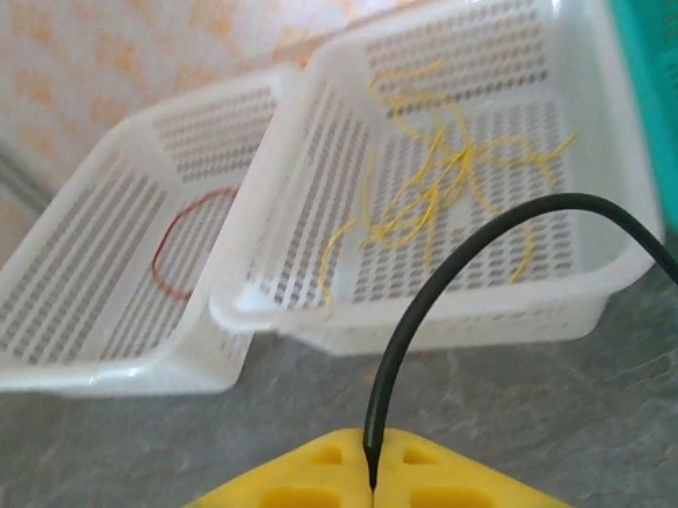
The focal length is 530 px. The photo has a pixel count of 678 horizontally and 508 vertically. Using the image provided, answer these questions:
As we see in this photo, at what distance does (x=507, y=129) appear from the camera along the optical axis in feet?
1.584

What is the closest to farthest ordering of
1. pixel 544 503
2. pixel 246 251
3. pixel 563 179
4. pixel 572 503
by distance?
pixel 544 503
pixel 572 503
pixel 246 251
pixel 563 179

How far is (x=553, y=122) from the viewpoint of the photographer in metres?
0.461

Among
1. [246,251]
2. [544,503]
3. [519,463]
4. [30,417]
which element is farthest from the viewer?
[30,417]

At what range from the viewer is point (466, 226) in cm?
42.7

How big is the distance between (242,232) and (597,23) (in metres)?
0.291

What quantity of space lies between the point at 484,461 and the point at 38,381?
29.7 centimetres

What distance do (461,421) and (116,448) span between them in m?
0.291

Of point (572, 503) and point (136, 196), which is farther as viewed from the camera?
point (136, 196)

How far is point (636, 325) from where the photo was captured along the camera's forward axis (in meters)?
0.318

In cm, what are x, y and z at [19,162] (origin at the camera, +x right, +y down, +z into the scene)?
(-46.8, -13.5, 81.2)

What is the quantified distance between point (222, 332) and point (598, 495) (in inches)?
10.30

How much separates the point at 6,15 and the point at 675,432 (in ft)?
2.483

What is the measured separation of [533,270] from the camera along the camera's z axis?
1.215 feet

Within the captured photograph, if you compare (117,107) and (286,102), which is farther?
(117,107)

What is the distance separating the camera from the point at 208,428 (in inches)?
16.47

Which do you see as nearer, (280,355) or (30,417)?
(280,355)

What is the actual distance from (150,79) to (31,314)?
0.309 m

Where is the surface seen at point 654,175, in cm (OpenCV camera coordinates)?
(16.0, -4.0, 25.8)

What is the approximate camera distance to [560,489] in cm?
28.0

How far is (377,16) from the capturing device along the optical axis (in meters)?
0.536

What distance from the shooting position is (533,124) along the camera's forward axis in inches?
18.60

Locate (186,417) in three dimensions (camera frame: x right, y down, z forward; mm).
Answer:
(-122, 132, 435)
